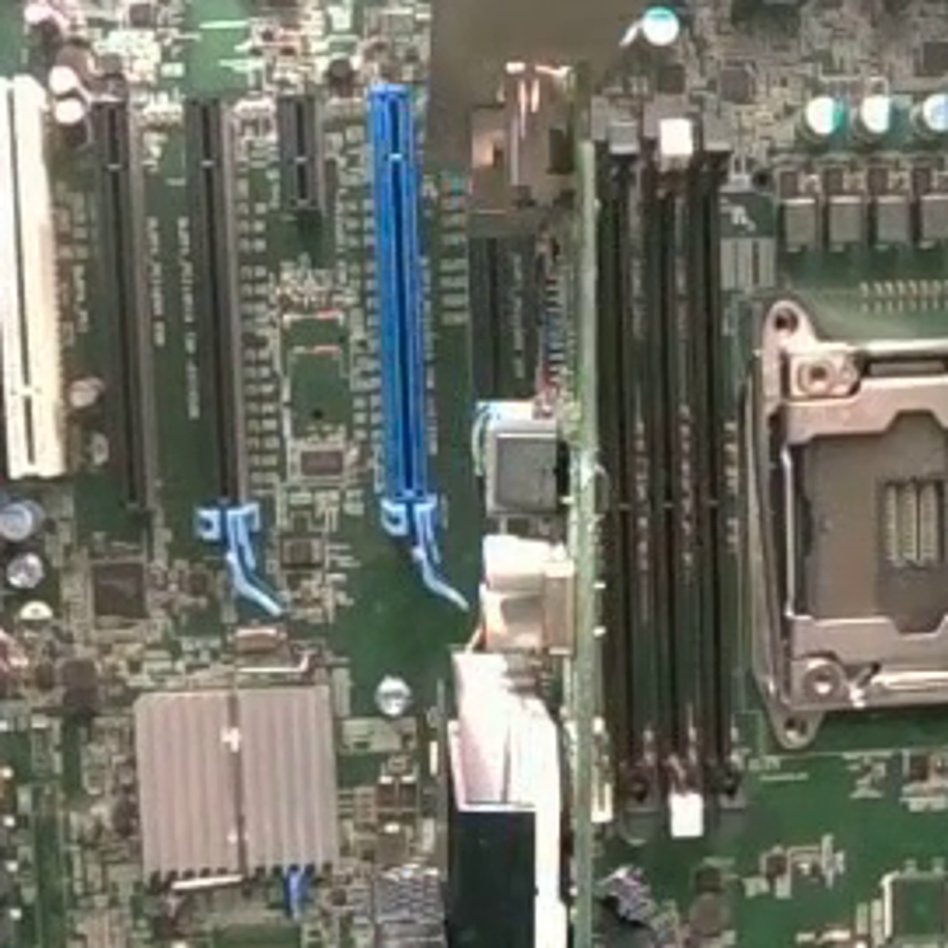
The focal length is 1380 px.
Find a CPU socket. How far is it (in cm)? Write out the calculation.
Pixel: (907, 460)
Edge pixels: (906, 340), (916, 704)
Size in the image = √((916 − 906)² + (704 − 340)²) = 364 px
Physical size ≈ 8.4 cm
Distance from the camera = focal length × physical size ÷ size in the image = 1380 × 8.4 ÷ 364 = 31.8 cm
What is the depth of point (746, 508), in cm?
31.5
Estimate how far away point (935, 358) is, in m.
0.314
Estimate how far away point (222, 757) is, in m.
0.313
